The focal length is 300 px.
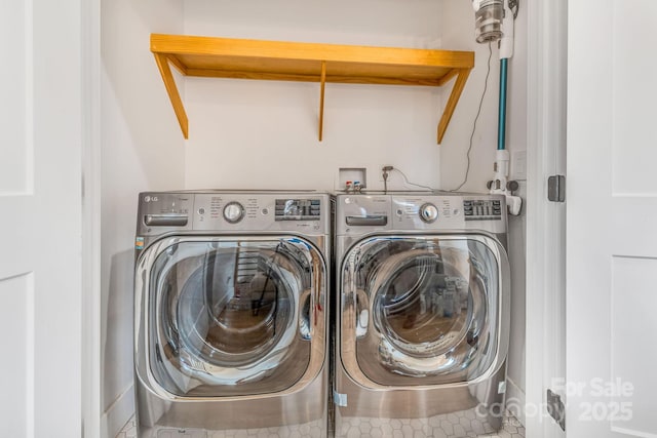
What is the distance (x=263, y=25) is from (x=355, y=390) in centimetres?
210

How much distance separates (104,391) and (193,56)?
161 centimetres

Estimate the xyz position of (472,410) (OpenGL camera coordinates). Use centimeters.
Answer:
(57, -76, -119)

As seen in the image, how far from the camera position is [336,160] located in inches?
78.4

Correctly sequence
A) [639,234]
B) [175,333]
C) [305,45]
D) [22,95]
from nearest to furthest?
[22,95]
[639,234]
[175,333]
[305,45]

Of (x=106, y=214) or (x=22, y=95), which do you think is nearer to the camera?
(x=22, y=95)

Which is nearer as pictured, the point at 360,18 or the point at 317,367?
the point at 317,367

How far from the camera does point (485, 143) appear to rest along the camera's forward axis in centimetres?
154

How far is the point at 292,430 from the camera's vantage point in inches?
44.5

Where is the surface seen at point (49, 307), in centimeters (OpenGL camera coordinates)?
(-70, -22, -75)

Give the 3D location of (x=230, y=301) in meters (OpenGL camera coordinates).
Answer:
(-0.37, -0.31, -1.15)

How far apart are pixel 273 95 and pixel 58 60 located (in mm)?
1285

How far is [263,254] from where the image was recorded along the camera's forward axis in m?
1.11

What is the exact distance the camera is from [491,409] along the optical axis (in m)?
1.20

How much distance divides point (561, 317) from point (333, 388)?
0.87 metres

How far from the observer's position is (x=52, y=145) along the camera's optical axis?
755mm

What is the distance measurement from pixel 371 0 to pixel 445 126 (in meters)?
0.95

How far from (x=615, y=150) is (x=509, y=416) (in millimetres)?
1146

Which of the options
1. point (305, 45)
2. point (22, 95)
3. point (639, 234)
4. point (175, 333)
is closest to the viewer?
point (22, 95)

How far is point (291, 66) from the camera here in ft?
5.75

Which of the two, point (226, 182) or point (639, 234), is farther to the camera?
point (226, 182)

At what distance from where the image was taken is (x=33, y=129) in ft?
2.35

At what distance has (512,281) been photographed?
1.31m
